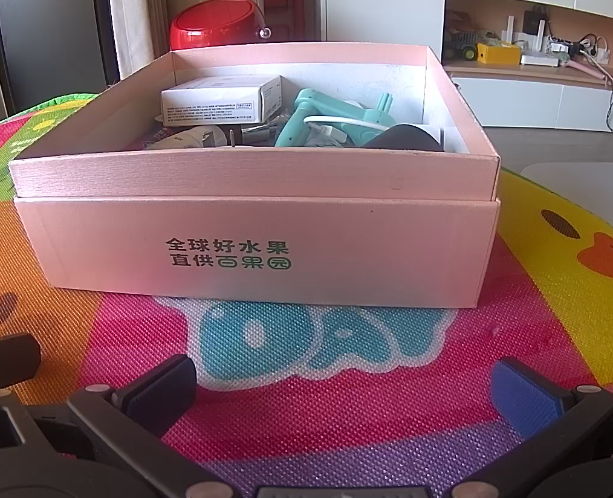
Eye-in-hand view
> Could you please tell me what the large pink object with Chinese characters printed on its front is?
It is an open cardboard box.
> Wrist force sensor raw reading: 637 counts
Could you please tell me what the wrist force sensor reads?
637 counts
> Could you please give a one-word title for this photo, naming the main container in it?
Box
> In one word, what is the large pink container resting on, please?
Mat
> Tell me if the spot at [487, 206] is nearer to the camera than 19 centimetres. (yes/no)
Yes
> How long would a straight line from the spot at [379, 245] to the mat at [549, 282] be? Measure in centimeters. Digits only.
9.1
